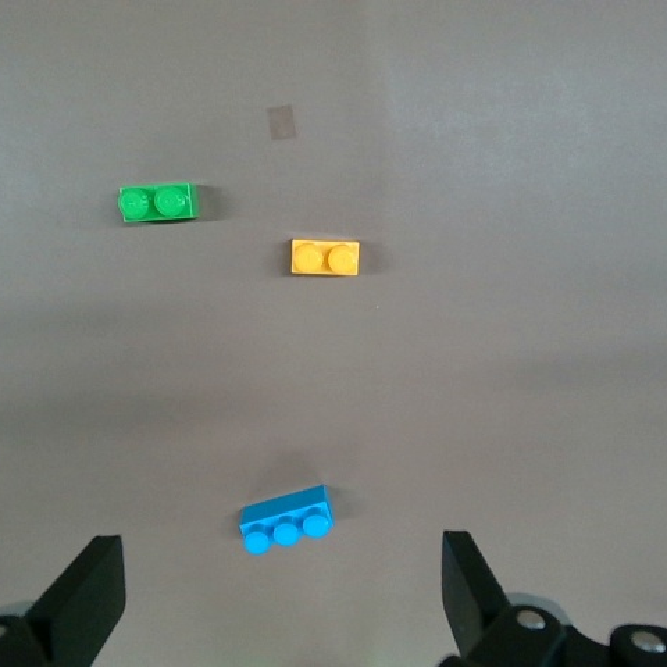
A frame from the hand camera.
Operator: State whether the green brick seen at 159,202 lies to the right or left of the yellow block seen at 313,257 as seen in the image.
Robot: left
Operator: Should the gripper move down or up in the image if it needs to back off from the green brick seen at 159,202?
Robot: down
